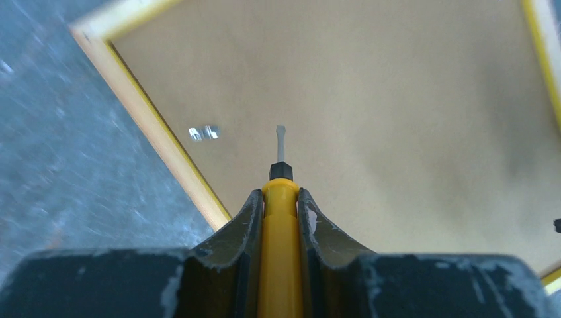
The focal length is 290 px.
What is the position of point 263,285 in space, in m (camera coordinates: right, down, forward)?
(-0.007, 0.040, 0.091)

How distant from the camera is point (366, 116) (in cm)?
24.4

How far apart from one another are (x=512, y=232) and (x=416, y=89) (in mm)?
189

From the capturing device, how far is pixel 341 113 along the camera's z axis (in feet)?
0.789

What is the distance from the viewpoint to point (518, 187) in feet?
0.924

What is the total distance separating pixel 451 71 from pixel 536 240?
0.689ft

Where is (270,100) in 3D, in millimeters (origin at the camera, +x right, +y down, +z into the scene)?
(-11, -48, 230)

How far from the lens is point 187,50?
21.3 cm

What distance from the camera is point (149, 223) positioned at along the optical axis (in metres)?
0.247

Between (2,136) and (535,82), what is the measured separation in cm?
45.0

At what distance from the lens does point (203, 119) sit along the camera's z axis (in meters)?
0.226

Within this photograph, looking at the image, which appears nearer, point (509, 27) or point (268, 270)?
point (268, 270)

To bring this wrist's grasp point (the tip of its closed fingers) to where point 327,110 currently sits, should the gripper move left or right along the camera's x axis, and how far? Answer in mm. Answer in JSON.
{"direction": "right", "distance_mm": 37}

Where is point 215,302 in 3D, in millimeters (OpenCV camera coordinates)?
(-11, 23, 45)

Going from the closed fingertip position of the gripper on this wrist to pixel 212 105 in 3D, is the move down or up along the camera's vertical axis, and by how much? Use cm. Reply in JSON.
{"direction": "up", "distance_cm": 6.1}

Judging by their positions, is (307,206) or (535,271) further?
(535,271)

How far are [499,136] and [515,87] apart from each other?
1.79 inches

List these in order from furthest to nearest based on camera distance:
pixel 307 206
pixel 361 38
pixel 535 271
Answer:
pixel 535 271 → pixel 361 38 → pixel 307 206

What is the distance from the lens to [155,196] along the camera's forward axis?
24.2cm

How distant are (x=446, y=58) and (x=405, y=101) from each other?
0.050 m

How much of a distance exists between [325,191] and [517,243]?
0.720 feet

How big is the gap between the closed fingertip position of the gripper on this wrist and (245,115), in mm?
101

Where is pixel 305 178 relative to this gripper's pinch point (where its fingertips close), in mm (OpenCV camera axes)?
(20, -2, 100)

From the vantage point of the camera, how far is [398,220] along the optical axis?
0.270m

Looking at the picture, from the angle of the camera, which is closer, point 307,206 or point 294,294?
point 294,294

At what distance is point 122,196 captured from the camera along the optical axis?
0.782 feet

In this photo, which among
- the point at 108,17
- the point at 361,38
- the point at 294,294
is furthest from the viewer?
the point at 361,38
